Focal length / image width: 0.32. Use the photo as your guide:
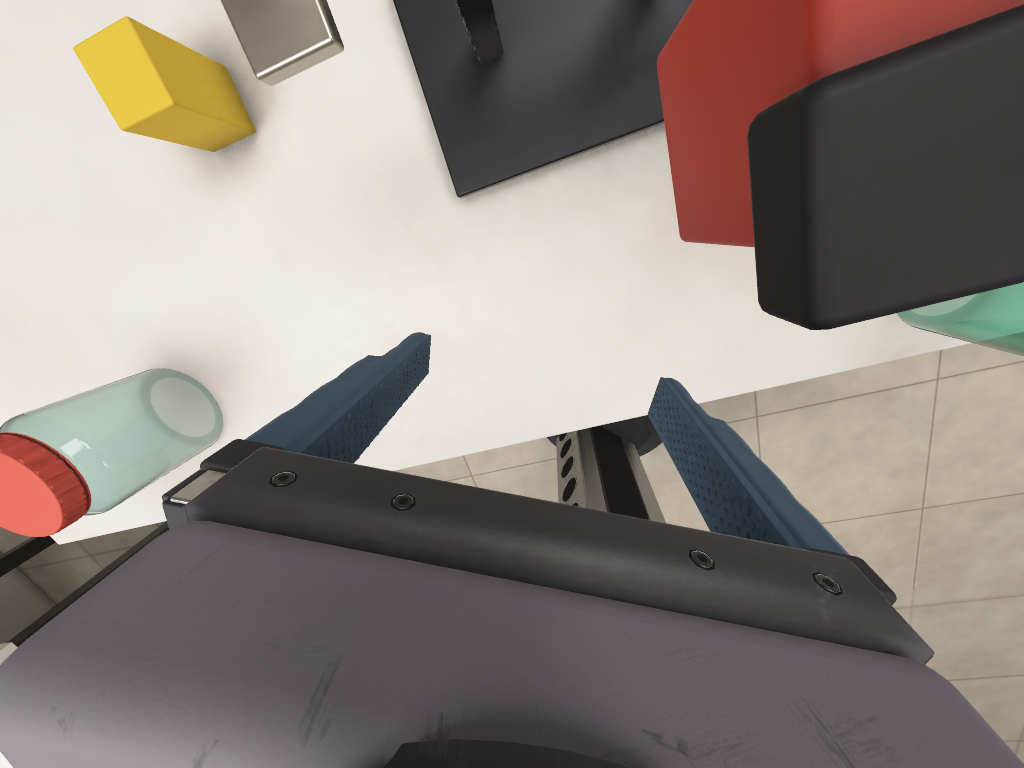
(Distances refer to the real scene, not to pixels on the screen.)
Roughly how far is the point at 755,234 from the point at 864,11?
2.0cm

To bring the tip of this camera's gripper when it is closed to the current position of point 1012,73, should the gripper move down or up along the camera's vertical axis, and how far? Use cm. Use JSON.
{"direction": "up", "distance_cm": 1.9}

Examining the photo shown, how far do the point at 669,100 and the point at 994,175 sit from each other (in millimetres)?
58

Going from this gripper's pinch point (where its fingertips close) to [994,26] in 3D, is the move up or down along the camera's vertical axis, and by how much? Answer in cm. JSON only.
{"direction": "up", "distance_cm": 2.2}

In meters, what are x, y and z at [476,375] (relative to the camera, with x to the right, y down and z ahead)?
(-0.039, -0.009, 0.396)

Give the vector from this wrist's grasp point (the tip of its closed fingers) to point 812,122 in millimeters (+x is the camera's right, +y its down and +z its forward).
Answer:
(9, -17, -176)

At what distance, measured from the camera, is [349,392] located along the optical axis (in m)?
0.128

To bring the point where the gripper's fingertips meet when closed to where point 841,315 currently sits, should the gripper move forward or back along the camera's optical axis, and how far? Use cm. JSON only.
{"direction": "back", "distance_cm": 17.1}

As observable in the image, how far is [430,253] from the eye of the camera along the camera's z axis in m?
0.351

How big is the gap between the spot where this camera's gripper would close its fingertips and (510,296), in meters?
0.173

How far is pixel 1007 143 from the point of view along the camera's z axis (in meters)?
0.030

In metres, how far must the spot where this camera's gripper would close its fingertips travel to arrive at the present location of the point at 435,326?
0.203

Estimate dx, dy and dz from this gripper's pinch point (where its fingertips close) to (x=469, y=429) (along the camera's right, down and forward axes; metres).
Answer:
(-0.066, 0.058, 0.215)

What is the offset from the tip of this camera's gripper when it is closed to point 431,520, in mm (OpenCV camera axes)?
(-32, 31, -140)

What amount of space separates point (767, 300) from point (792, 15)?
2.9 centimetres

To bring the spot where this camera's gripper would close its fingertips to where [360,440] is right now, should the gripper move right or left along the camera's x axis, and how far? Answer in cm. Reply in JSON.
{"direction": "left", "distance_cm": 7.2}

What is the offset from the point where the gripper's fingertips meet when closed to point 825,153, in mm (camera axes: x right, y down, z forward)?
(11, -15, -176)

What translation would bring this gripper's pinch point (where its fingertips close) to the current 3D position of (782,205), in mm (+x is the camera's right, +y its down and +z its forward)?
(11, -13, -170)

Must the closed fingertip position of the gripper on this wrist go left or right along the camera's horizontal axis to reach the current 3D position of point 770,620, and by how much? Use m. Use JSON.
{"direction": "right", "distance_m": 0.026}

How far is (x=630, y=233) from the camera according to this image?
328 mm
